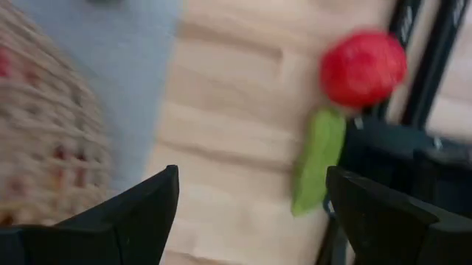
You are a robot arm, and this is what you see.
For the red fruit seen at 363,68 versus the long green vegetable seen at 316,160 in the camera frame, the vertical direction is up.
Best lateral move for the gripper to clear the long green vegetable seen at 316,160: left.
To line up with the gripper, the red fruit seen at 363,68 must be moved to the left in this image.
